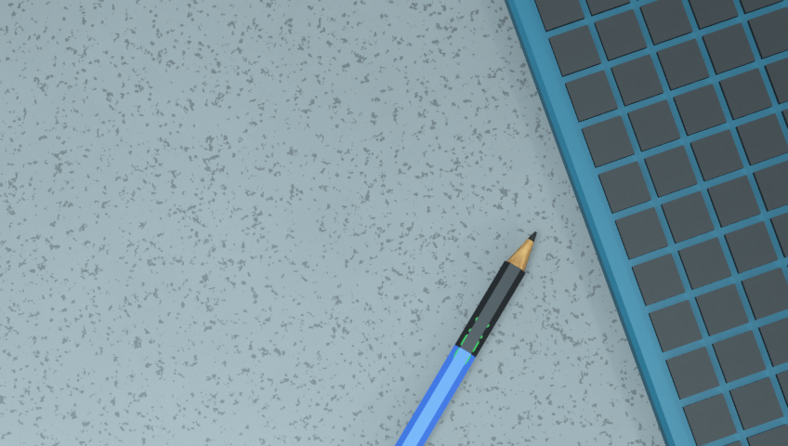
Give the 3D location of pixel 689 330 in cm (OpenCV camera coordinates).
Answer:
(11.3, 4.1, 72.9)

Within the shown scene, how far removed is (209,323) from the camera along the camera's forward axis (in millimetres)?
747

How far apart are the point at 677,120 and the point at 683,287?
0.216 feet

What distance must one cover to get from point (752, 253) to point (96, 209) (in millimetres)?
257

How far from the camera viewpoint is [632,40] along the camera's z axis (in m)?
0.743

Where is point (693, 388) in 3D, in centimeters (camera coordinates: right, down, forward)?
(11.5, 6.3, 72.7)

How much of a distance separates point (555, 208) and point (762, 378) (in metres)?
0.104

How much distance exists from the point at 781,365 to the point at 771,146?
0.085m

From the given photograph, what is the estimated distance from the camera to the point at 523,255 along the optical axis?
74.2 cm

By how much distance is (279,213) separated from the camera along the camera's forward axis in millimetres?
752

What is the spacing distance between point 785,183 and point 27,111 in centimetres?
30.0

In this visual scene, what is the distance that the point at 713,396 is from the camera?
72.9cm

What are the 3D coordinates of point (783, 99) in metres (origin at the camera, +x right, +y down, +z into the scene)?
(0.152, -0.048, 0.740)

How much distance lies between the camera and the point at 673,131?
738 millimetres

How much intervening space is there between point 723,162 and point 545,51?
0.082 meters

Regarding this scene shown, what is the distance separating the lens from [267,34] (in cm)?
76.0

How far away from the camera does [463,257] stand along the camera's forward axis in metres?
0.750

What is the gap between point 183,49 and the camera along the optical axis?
2.493 feet
